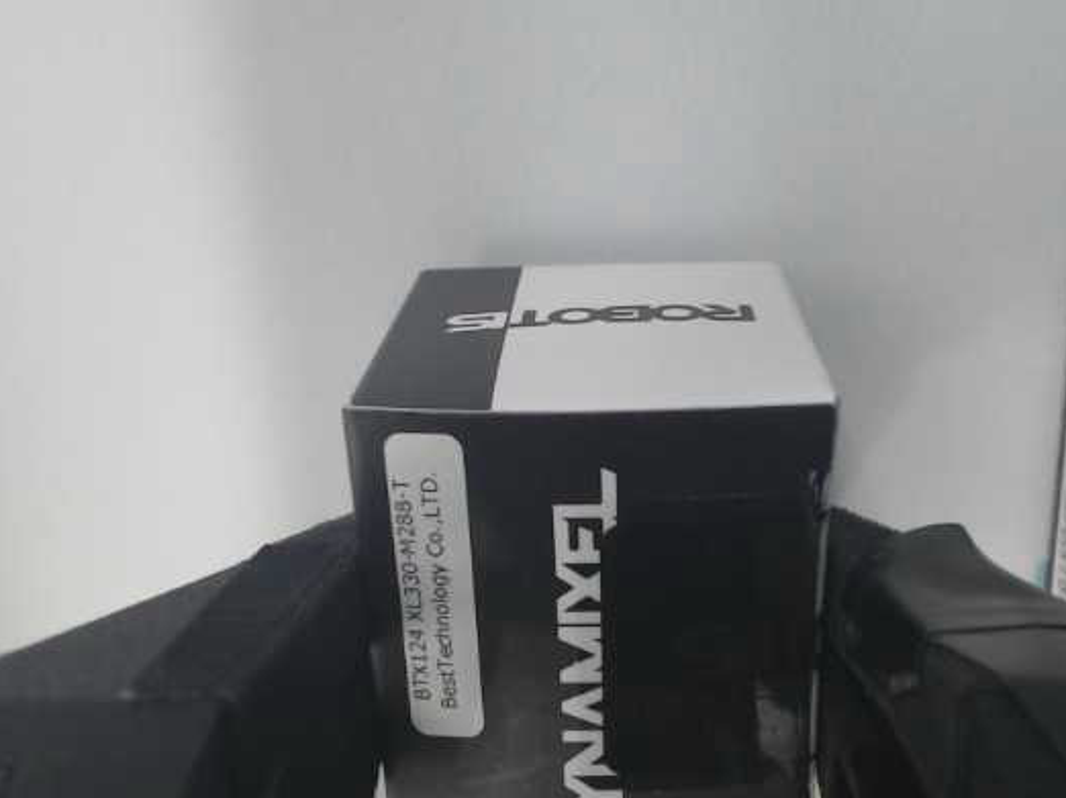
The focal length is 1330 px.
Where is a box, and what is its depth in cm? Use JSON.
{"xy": [589, 447], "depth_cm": 11.7}
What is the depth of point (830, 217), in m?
0.178
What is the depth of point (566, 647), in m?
0.128
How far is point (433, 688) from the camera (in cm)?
13.2
